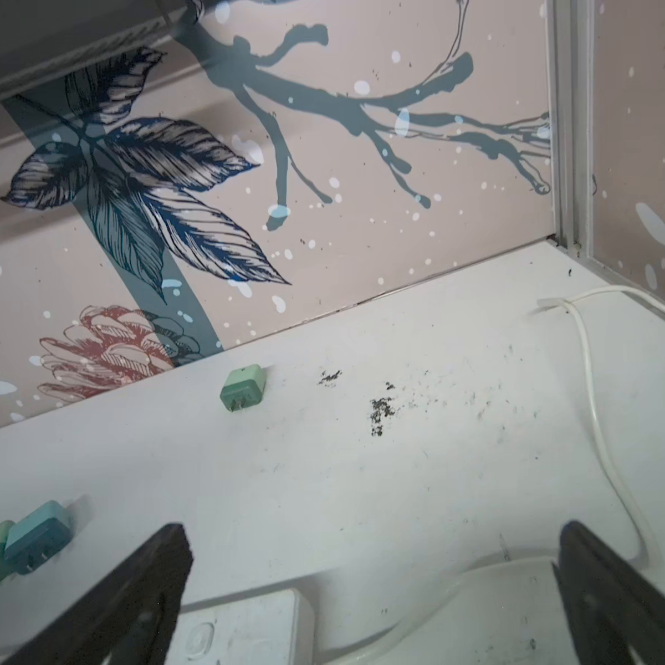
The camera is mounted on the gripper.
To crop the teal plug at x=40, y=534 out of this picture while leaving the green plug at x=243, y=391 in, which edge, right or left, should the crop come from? Left.
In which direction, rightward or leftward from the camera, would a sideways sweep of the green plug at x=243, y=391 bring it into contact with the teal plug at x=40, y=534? Leftward.
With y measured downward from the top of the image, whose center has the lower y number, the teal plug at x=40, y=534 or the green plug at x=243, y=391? The green plug.
